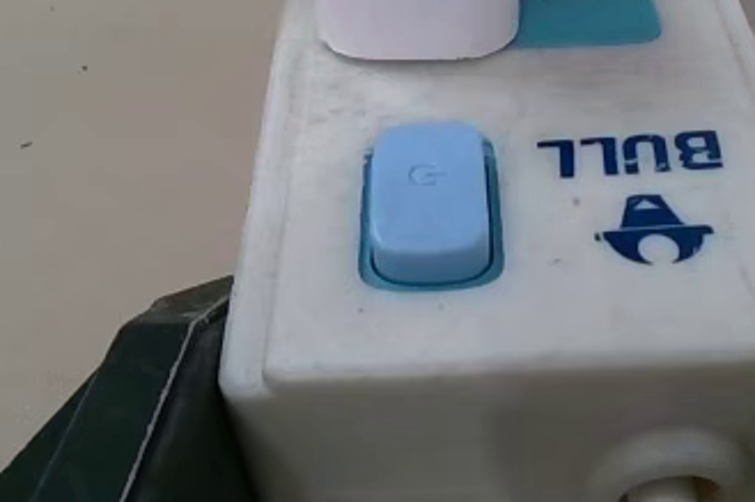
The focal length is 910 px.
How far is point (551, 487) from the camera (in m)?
0.08
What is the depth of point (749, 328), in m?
0.07
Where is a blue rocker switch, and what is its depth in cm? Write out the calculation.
Position in the image: (430, 212)
Edge pixels: (368, 204), (489, 204)
Apparent size = 489 - 368 = 121 px
Actual size ~ 1.0 cm
Depth = focal length * actual size / apparent size = 910 * 1.0 / 121 = 7.5 cm
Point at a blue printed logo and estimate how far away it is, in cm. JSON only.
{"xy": [648, 216], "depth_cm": 8.1}
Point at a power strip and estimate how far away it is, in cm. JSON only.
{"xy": [659, 315], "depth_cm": 7.4}
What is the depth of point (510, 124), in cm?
9.0
